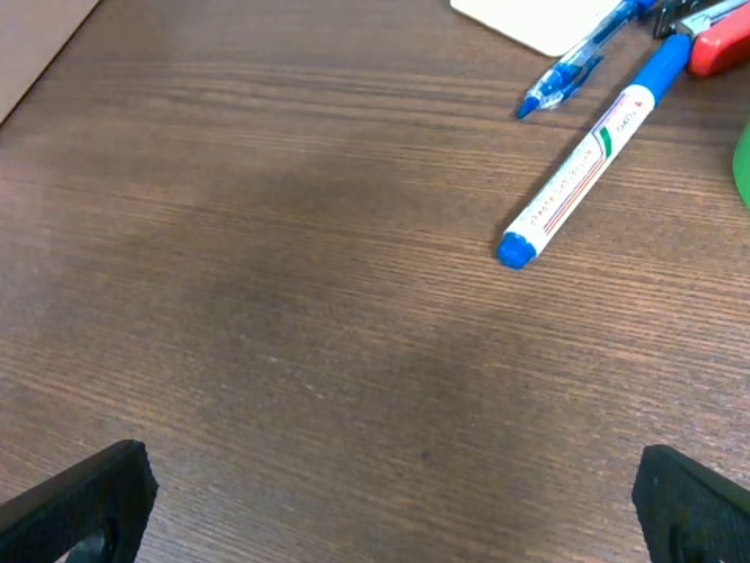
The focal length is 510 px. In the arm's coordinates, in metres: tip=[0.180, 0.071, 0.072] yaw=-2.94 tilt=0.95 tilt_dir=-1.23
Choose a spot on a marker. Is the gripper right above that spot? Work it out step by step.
Marker: at (530, 233)
Going straight down, the gripper lands at: (444, 509)
Offset right in the image ≈ 0.038 m
Offset up in the image ≈ 0.095 m
Image right, in the arm's axes = (cos(yaw), sin(yaw)) = (cos(-2.94), sin(-2.94)) = (-0.980, -0.200)
Image up, in the arm's axes = (-sin(yaw), cos(yaw)) = (0.200, -0.980)
Move = offset right * image right + offset up * image up = 0.038 * (-0.980, -0.200) + 0.095 * (0.200, -0.980) = (-0.018, -0.101) m
New position = tip + move = (0.180, 0.071) + (-0.018, -0.101) = (0.162, -0.030) m
Length of the move = sqrt((-0.018)^2 + (-0.101)^2) = 0.103 m
Lined up (within 0.02 m)? 0.103 >= 0.02, so no
